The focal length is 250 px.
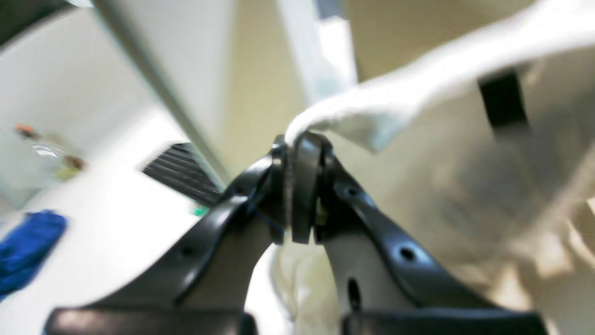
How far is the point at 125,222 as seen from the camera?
560mm

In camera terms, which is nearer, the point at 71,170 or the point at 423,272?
the point at 423,272

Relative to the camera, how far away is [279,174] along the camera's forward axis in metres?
0.095

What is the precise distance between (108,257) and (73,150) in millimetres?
686

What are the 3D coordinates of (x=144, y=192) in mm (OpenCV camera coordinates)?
(-391, 56, 622)

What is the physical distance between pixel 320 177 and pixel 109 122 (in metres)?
1.242

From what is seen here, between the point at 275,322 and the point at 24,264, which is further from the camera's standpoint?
the point at 24,264

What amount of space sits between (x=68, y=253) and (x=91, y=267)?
0.362ft

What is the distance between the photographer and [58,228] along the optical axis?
0.591 meters

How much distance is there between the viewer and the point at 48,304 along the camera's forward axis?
449mm

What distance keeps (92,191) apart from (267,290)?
68.0 centimetres

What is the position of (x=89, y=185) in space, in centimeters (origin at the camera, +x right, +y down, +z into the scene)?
(-64.6, 4.6, 75.6)

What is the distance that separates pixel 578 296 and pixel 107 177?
1.007 metres

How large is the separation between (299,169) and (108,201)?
750mm

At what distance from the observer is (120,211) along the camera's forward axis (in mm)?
597

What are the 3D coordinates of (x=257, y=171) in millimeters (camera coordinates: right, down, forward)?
(-16, 1, 93)

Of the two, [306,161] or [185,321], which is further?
[306,161]

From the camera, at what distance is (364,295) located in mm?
73

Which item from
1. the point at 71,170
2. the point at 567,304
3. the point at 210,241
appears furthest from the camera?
the point at 71,170

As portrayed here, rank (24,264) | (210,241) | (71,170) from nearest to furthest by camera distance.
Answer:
(210,241), (24,264), (71,170)

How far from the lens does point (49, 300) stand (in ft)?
1.488

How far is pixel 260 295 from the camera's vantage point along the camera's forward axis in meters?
0.351

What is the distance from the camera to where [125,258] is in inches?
18.78
